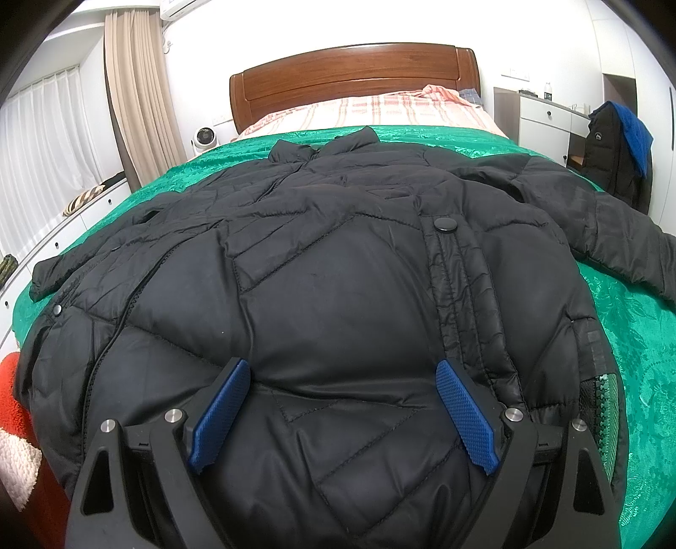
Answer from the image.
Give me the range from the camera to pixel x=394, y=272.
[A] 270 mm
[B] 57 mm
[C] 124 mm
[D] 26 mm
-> C
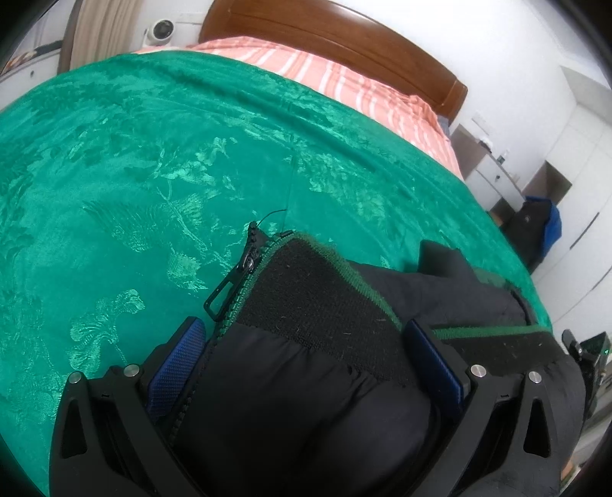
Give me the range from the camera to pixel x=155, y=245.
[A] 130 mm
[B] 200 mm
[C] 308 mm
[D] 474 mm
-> A
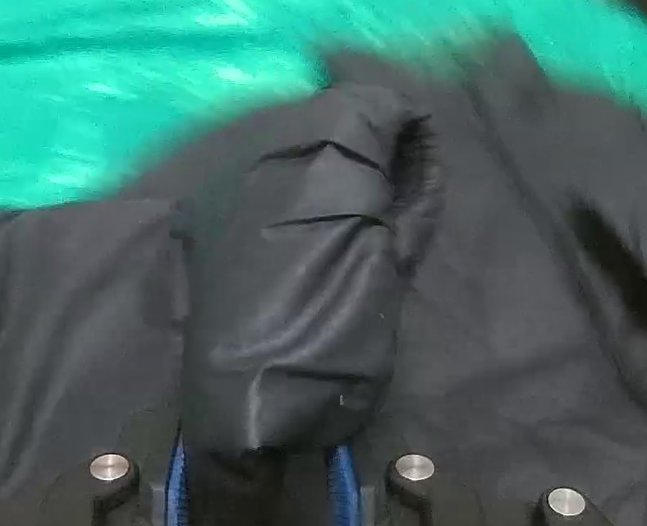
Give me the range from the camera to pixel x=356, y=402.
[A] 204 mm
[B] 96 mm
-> B
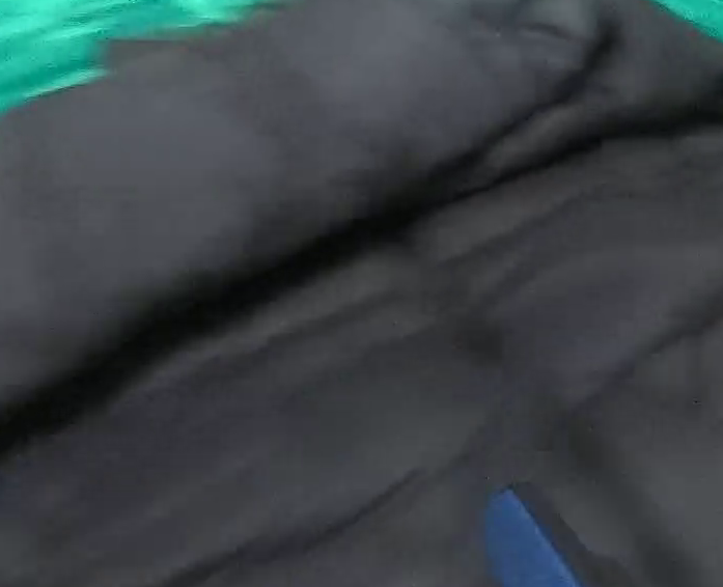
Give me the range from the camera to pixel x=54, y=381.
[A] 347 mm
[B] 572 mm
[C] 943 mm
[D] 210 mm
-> D
